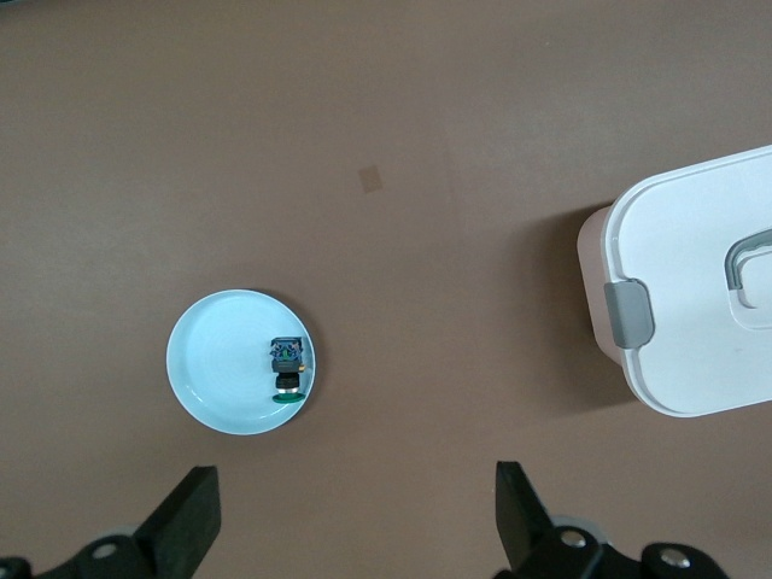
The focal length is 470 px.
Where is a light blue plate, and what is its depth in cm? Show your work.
Position in the image: (218, 352)
Edge pixels: (240, 290), (240, 433)
Span in the image = 433 − 290 = 143 px
Physical span ≈ 18.3 cm
Distance = focal length × physical span ÷ span in the image = 470 × 18.3 ÷ 143 = 60.1 cm
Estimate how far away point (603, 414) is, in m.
0.604
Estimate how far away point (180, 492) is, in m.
0.130
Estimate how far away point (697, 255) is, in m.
0.428
